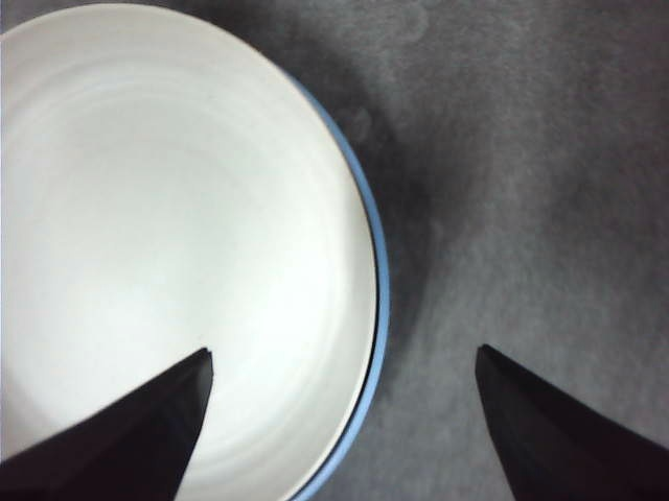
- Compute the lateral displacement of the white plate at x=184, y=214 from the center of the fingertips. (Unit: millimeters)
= left: 68
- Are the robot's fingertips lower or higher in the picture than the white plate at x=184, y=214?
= lower
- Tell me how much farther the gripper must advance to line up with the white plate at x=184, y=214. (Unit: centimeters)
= 9.0
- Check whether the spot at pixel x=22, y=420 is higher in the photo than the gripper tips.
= no
